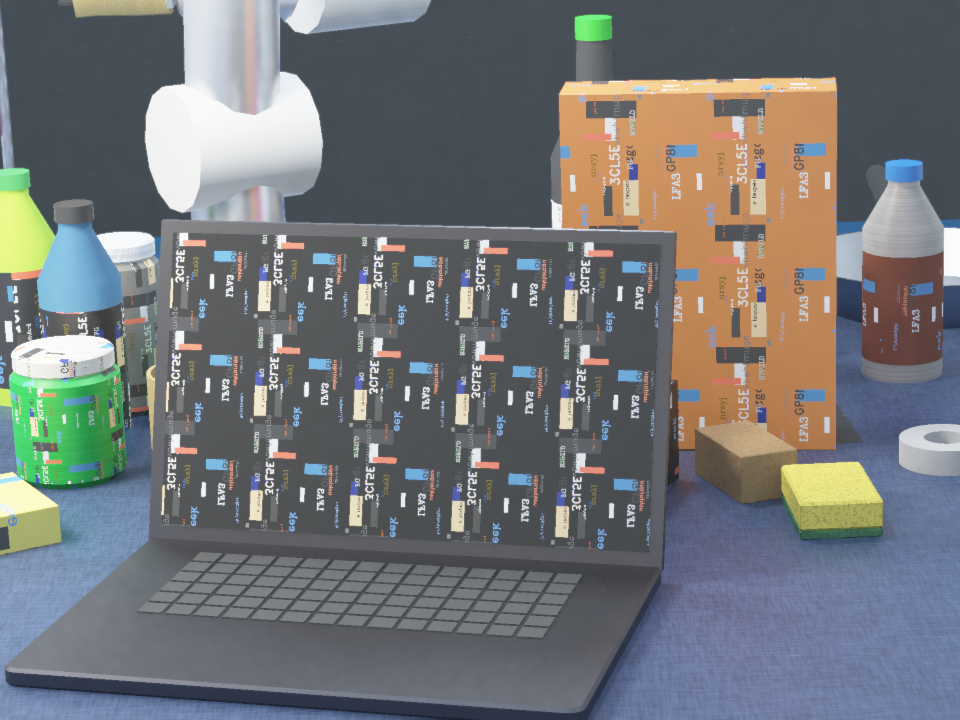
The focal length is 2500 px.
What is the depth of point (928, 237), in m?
2.034
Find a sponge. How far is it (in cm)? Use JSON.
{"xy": [831, 501], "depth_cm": 169.7}
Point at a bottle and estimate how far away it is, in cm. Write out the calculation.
Location: (902, 281)
Edge pixels: (903, 160), (903, 382)
Span in pixels = 382 − 160 = 222 px
Real span ≈ 18.3 cm
Distance = focal length × real span / span in pixels = 2500 × 18.3 / 222 = 206.1 cm
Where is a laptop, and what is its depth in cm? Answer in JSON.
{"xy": [391, 473], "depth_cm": 167.4}
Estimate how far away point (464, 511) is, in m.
1.660
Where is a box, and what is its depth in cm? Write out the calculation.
Location: (732, 231)
Edge pixels: (698, 80), (698, 427)
Span in pixels = 427 − 80 = 347 px
Real span ≈ 26.2 cm
Distance = focal length × real span / span in pixels = 2500 × 26.2 / 347 = 188.8 cm
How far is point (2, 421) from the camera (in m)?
2.046
